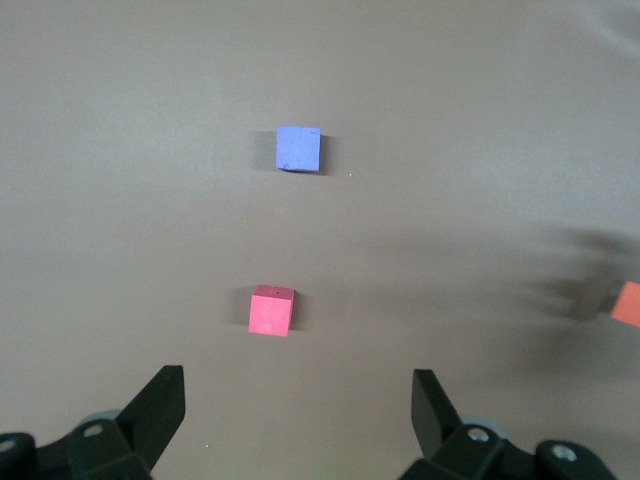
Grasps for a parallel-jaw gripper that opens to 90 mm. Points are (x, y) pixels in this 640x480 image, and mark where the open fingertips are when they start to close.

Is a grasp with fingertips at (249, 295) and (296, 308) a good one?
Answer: Yes

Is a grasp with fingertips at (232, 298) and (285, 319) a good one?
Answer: No

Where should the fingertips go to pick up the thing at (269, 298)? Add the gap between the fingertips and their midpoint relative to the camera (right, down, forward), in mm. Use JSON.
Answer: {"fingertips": [[247, 305], [297, 312]], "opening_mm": 80, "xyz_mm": [-81, 102, 616]}

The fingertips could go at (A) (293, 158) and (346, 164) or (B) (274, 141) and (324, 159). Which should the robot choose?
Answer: B

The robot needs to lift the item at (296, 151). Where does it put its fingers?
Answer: [[272, 150], [326, 151]]

